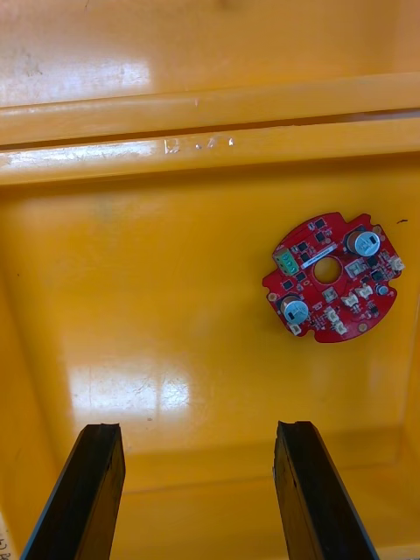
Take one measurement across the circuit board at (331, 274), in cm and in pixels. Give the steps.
Actual size ≈ 9.1 cm
Opposite edges: (298, 226), (369, 329)
Size in the image = √((369 − 298)² + (329 − 226)²) = 125 px
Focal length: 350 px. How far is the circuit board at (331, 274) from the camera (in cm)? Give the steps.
Distance from the camera = focal length × actual size / size in the image = 350 × 9.1 / 125 = 25.5 cm
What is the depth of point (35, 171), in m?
0.157
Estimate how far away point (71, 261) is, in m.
0.235
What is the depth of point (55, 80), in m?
0.201
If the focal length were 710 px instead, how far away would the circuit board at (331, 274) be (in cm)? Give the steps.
Distance from the camera = focal length × actual size / size in the image = 710 × 9.1 / 125 = 51.7 cm
